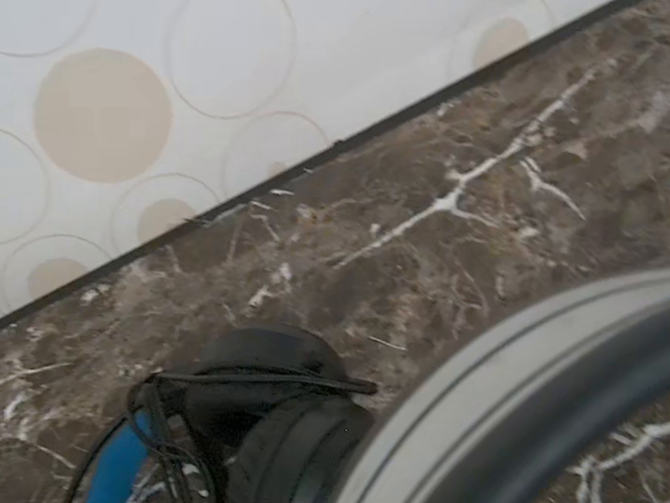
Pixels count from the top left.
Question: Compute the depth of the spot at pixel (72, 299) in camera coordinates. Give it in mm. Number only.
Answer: 537

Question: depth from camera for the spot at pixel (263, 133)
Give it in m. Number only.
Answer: 0.573

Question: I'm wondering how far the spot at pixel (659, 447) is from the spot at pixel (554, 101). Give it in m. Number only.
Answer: 0.277

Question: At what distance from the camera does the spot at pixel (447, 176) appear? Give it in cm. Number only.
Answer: 52.2

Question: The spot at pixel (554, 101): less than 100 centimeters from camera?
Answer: yes

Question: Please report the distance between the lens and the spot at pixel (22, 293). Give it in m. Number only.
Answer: 0.567

